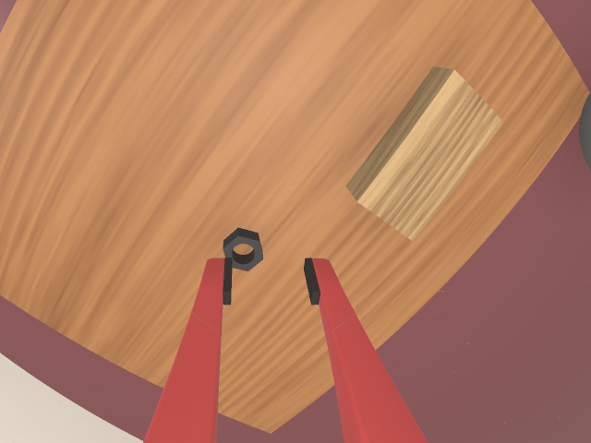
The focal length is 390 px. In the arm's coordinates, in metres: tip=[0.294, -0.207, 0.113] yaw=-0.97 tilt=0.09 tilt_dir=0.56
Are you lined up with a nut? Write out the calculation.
Nut: at (243, 258)
Spot straight below the gripper: (261, 212)
Gap right in the image: about -0.009 m
Gap up in the image: about -0.022 m
Image right, in the arm's axes = (cos(yaw), sin(yaw)) = (cos(-0.97), sin(-0.97)) = (0.565, -0.825)
Image up, in the arm's axes = (-sin(yaw), cos(yaw)) = (0.825, 0.565)
Move = gap right * image right + gap up * image up = -0.009 * (0.565, -0.825) + (-0.022) * (0.825, 0.565) = (-0.023, -0.005) m
Goal = tip + move = (0.294, -0.207) + (-0.023, -0.005) = (0.271, -0.212) m
Distance to move = sqrt((-0.023)^2 + (-0.005)^2) = 0.024 m
Lined up (within 0.02 m)? 0.024 >= 0.02, so no
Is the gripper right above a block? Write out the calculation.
Block: at (425, 152)
Spot straight below the gripper: (261, 212)
Gap right in the image: about 0.062 m
Gap up in the image: about 0.034 m
Image right, in the arm's axes = (cos(yaw), sin(yaw)) = (cos(-0.97), sin(-0.97)) = (0.565, -0.825)
Image up, in the arm's axes = (-sin(yaw), cos(yaw)) = (0.825, 0.565)
Move = gap right * image right + gap up * image up = 0.062 * (0.565, -0.825) + 0.034 * (0.825, 0.565) = (0.063, -0.032) m
Goal = tip + move = (0.294, -0.207) + (0.063, -0.032) = (0.357, -0.239) m
Distance to move = sqrt(0.063^2 + (-0.032)^2) = 0.071 m
Lined up (within 0.02 m)? 0.071 >= 0.02, so no
